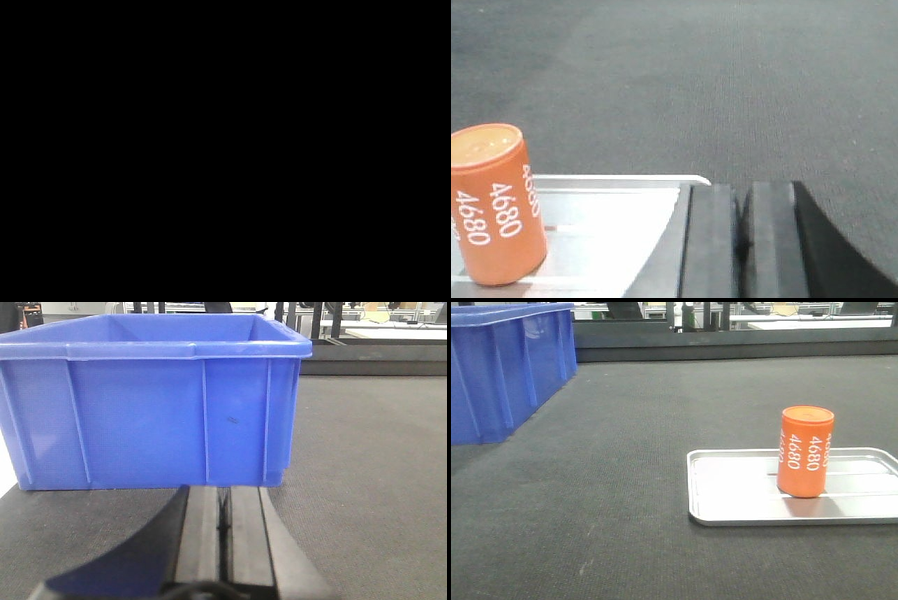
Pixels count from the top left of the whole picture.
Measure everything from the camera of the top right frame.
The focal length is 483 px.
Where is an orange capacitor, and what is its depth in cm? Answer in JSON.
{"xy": [490, 203], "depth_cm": 25.9}
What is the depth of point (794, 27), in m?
0.704
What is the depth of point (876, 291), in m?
0.071
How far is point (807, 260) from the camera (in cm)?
8.1
